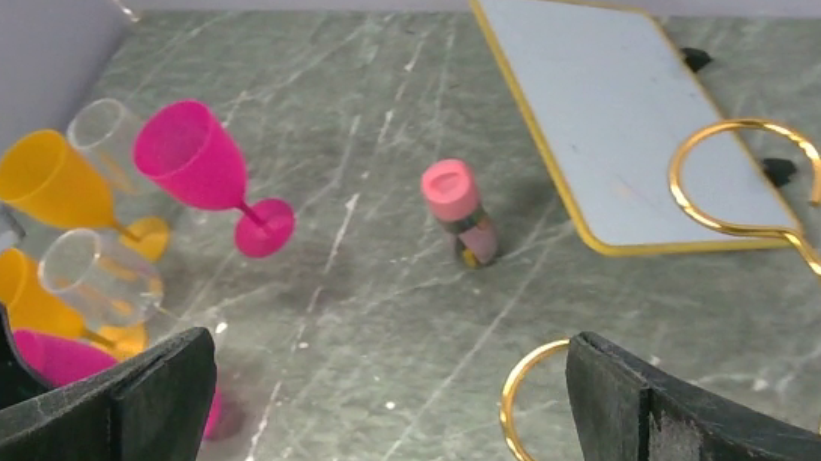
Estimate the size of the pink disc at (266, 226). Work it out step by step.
Real size ≈ 7.2 cm
Edge pixels: (245, 253), (286, 203)
Size in the image = √((286 - 245)² + (253 - 203)²) = 65 px
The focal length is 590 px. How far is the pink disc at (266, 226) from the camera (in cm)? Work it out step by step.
Depth = focal length × real size / size in the image = 590 × 7.2 / 65 = 65.4 cm
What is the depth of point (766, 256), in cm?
49.3
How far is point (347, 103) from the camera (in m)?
0.709
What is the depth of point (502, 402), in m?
0.499
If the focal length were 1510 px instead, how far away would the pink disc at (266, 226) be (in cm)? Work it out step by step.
Depth = focal length × real size / size in the image = 1510 × 7.2 / 65 = 167.3 cm
